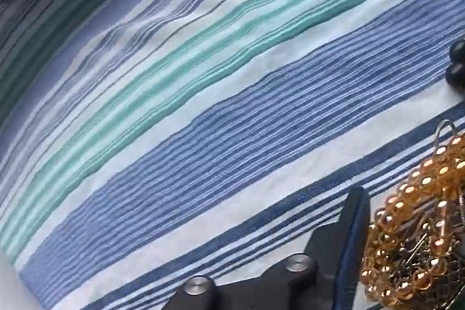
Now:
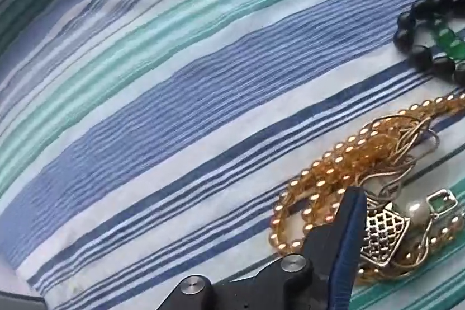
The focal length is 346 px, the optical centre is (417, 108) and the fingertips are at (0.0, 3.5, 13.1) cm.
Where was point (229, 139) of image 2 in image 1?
[254, 205]
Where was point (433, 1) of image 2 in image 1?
out of view
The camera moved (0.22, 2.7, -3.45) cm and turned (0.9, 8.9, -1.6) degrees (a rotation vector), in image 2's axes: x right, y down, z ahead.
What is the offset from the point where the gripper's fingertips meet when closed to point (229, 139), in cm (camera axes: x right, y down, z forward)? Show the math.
In image 1: (254, 205)
Lens distortion: too large to triangulate
Estimated depth ~ 16.0 cm
Right of the camera ~ -9.7 cm
Down from the camera ~ 1.6 cm
Offset = (right, down, depth) - fingertips = (-9.7, 1.6, 16.0) - (0.0, 3.5, 13.1) = (-9.7, -1.9, 2.9) cm
If I closed now, would that point be between the fingertips? no
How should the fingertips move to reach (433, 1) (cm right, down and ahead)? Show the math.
In image 1: out of view, so can't triangulate
Estimated depth ~ 20.1 cm
Right of the camera ~ 1.0 cm
Down from the camera ~ -6.4 cm
Offset = (right, down, depth) - fingertips = (1.0, -6.4, 20.1) - (0.0, 3.5, 13.1) = (1.0, -9.9, 7.0) cm
If I closed now, would that point be between the fingertips? no
